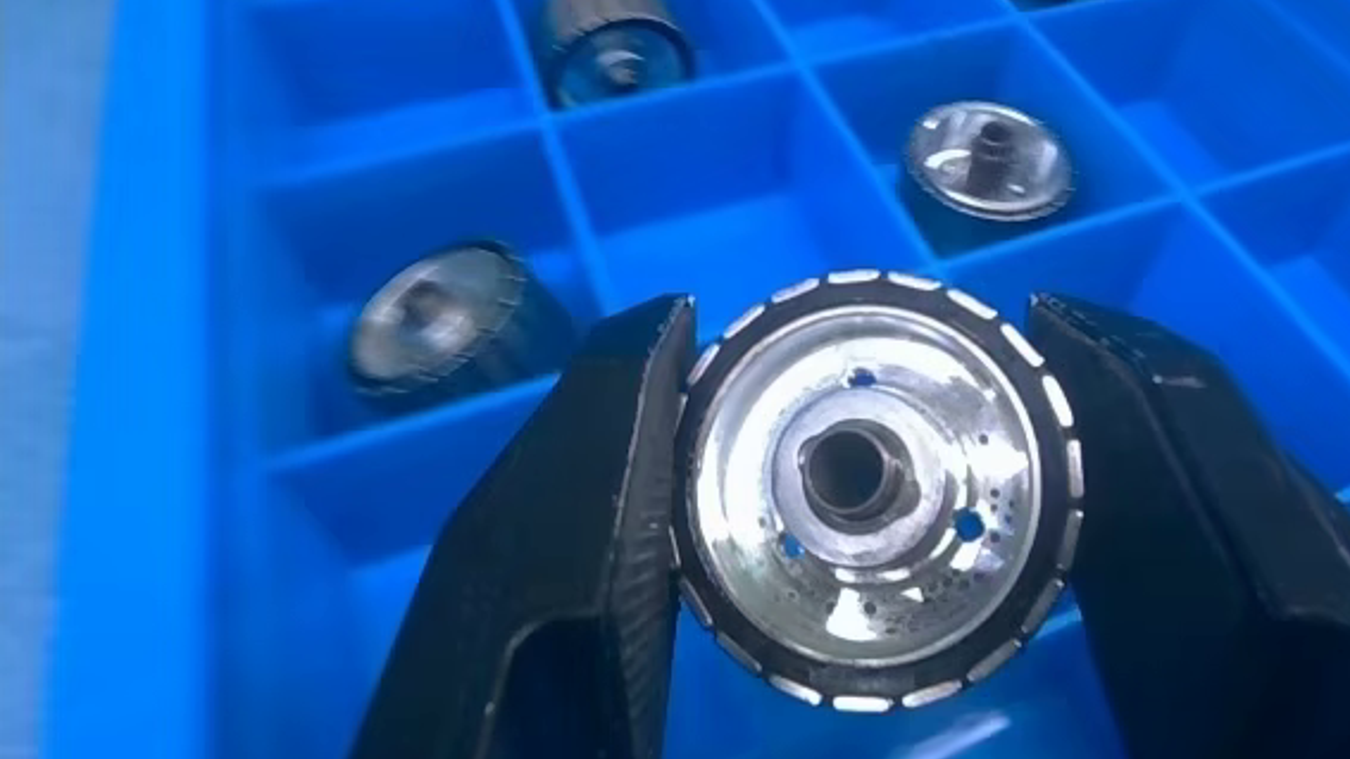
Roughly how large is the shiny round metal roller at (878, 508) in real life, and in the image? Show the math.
True size ≈ 4.0 cm
Endpoints: (867, 709), (891, 274)
Apparent size = √((891 − 867)² + (709 − 274)²) = 436 px
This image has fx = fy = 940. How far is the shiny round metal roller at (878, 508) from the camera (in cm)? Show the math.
Distance = focal length × true size ÷ apparent size = 940 × 4.0 ÷ 436 = 8.6 cm
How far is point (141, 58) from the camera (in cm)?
14.7
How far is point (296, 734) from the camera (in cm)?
10.1
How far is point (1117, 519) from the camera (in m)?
0.079
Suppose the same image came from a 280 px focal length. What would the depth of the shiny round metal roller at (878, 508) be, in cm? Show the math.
Distance = focal length × true size ÷ apparent size = 280 × 4.0 ÷ 436 = 2.6 cm
